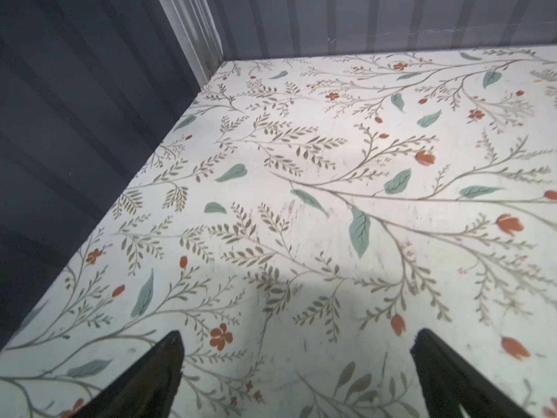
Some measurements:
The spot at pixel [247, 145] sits 0.251m from the camera.
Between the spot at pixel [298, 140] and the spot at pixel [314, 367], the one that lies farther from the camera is the spot at pixel [298, 140].
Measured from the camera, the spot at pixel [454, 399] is 0.068m away.
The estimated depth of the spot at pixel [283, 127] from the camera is 0.255m.
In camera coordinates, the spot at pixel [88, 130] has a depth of 0.272m.
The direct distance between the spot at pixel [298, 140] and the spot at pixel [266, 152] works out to 0.034m.
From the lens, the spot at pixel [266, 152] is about 0.238m away.
